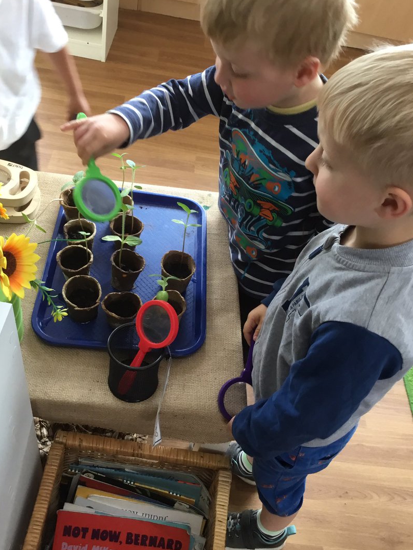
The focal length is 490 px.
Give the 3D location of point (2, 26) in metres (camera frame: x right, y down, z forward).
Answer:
(-0.45, -0.55, 1.09)

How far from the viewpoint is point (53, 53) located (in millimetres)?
1169

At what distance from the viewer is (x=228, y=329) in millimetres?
892

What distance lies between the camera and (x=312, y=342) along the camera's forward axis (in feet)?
2.13

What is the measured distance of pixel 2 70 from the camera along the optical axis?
1127mm

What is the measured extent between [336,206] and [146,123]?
1.54 ft

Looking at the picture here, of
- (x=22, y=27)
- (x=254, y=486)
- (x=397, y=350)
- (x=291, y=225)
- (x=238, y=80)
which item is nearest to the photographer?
(x=397, y=350)

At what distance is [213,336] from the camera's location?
877mm

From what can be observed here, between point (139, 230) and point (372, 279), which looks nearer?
point (372, 279)

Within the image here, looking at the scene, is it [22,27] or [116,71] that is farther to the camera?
[116,71]

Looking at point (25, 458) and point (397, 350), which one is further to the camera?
point (25, 458)

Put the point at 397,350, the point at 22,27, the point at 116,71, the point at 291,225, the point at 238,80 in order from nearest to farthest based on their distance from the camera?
the point at 397,350 → the point at 238,80 → the point at 291,225 → the point at 22,27 → the point at 116,71

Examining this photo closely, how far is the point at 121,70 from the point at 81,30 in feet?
0.96

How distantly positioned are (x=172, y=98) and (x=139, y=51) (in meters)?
1.83

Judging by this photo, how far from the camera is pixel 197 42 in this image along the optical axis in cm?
273

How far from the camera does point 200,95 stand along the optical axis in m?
0.98

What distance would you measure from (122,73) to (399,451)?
2055mm

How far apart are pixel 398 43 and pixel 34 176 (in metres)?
2.52

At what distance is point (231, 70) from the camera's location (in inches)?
31.2

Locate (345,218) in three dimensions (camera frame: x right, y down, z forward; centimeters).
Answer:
(17, -7, 62)

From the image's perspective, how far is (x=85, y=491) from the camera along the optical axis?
919 millimetres

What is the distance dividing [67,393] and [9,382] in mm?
149

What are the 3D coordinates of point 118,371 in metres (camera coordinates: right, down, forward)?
(-0.13, 0.14, 0.73)
